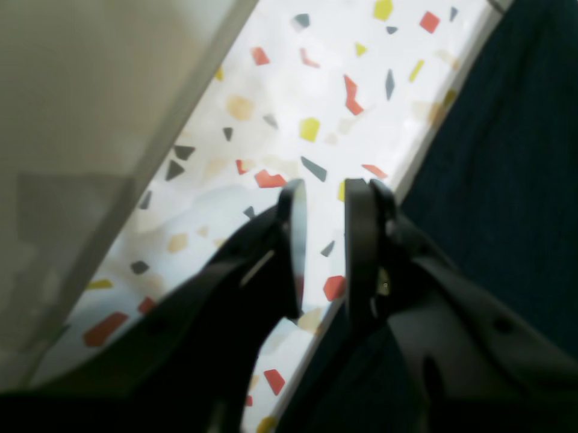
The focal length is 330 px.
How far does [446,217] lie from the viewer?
6.61 inches

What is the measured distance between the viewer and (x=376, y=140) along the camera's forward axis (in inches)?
6.61

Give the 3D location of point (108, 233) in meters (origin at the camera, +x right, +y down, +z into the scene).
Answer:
(-0.087, 0.008, 0.172)

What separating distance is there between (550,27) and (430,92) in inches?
3.00

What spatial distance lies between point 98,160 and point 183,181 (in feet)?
0.142

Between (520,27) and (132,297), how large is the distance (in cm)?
24.2

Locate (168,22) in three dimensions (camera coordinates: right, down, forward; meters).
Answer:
(-0.057, -0.093, 0.166)

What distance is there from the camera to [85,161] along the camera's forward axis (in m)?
0.171

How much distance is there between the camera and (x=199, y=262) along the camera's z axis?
6.70 inches

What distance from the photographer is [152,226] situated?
0.538ft

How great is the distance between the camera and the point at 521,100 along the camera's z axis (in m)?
0.163

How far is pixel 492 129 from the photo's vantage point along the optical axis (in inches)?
6.46

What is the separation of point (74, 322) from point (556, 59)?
28.2 centimetres

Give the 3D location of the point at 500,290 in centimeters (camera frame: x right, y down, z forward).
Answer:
(11.9, 4.2, 17.0)

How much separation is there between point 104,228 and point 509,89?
0.221 m

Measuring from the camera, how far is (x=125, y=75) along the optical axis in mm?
168

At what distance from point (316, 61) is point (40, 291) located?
6.91 inches

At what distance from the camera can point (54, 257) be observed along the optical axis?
0.567 feet
